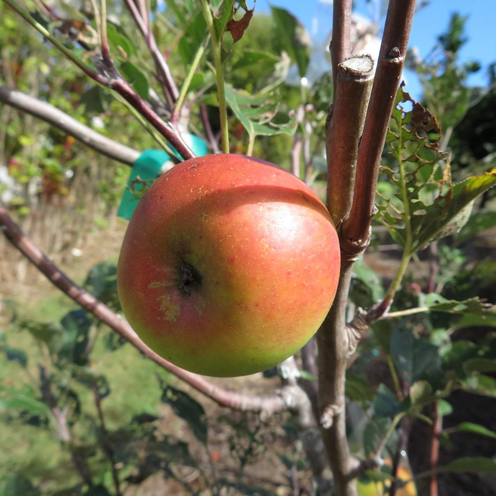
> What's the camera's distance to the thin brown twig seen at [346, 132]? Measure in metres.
0.160
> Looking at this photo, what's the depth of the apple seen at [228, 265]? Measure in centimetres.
16.4
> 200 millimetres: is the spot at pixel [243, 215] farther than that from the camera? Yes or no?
No
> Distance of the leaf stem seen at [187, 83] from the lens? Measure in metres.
0.220
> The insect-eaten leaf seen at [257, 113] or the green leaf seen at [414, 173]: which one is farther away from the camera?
insect-eaten leaf
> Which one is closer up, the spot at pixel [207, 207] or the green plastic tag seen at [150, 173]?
spot at pixel [207, 207]
